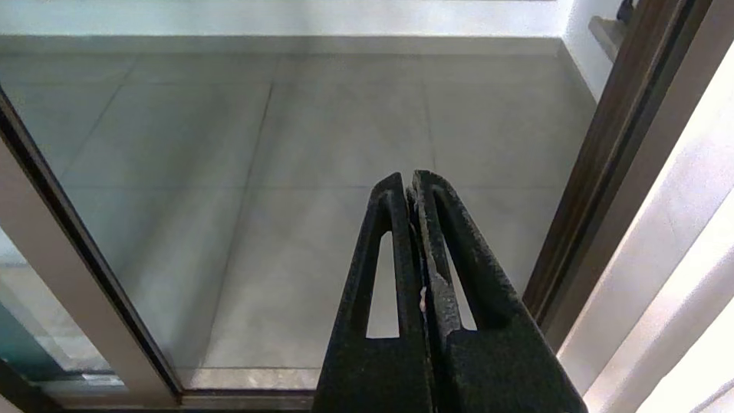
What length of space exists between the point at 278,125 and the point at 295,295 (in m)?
0.682

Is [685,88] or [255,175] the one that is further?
[255,175]

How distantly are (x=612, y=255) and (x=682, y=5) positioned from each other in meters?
0.277

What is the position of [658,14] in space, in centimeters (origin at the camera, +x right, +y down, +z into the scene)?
(26.5, -17.5, 44.0)

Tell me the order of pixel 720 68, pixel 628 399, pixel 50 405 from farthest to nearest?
pixel 50 405
pixel 628 399
pixel 720 68

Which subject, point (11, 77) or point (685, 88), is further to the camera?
point (11, 77)

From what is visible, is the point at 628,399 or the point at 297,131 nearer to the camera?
the point at 628,399

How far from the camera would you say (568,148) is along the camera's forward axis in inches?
62.32

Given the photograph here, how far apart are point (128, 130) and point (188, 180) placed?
351 millimetres

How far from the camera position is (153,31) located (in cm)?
199.8

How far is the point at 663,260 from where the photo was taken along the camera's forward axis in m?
0.491

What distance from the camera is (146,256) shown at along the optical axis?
131.7cm

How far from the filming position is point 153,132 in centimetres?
165.3

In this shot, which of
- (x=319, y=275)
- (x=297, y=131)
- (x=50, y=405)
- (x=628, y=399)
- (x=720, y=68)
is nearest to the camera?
(x=720, y=68)

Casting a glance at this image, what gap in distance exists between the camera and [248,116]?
67.27 inches

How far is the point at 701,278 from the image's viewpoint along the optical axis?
0.438 meters

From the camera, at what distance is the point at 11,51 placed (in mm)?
2002

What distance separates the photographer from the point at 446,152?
5.199ft

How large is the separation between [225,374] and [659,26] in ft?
3.368

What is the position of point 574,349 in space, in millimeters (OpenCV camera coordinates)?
(295, 204, 700)

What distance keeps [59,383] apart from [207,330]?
0.308m

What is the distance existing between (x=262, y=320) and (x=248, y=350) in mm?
80

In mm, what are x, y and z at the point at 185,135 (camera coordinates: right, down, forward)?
(-610, -239, 1647)
